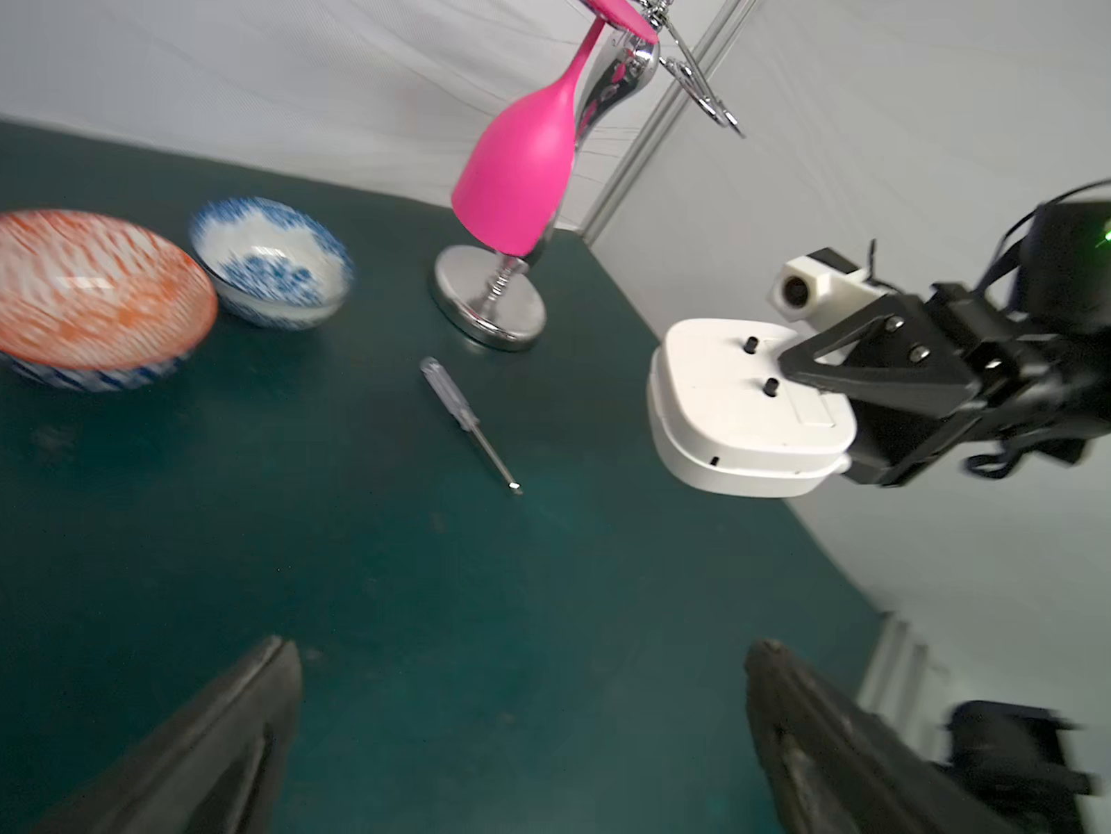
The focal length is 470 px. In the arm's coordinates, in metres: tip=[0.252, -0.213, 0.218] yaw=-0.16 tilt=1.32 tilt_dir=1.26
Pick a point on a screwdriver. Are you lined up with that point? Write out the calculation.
Screwdriver: at (433, 369)
Spot straight below the gripper: (308, 815)
Offset right in the picture ≈ 0.013 m
Offset up in the picture ≈ 0.301 m
Picture right, in the arm's axes = (cos(yaw), sin(yaw)) = (cos(-0.16), sin(-0.16)) = (0.987, -0.159)
Picture up, in the arm's axes = (-sin(yaw), cos(yaw)) = (0.159, 0.987)
Move = offset right × picture right + offset up × picture up = 0.013 × (0.987, -0.159) + 0.301 × (0.159, 0.987) = (0.061, 0.295) m
New position = tip + move = (0.252, -0.213) + (0.061, 0.295) = (0.313, 0.082) m
Distance to move = √(0.061² + 0.295²) = 0.301 m
Lined up (within 0.02 m)? 0.301 ≥ 0.02, so no
